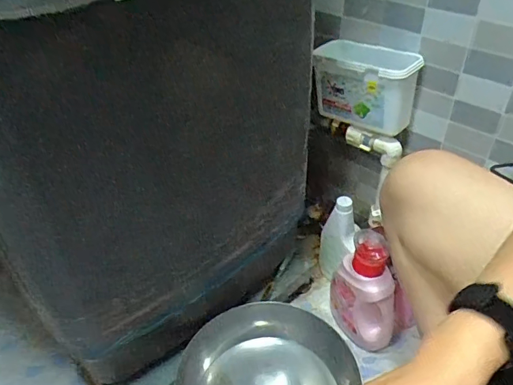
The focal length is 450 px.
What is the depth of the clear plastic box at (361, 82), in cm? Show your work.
Opposite edges: (312, 64), (416, 85)
True size ≈ 17.9 cm
Apparent size = √((416 − 312)² + (85 − 64)²) = 106 px
Distance = focal length × true size ÷ apparent size = 450 × 17.9 ÷ 106 = 76.0 cm
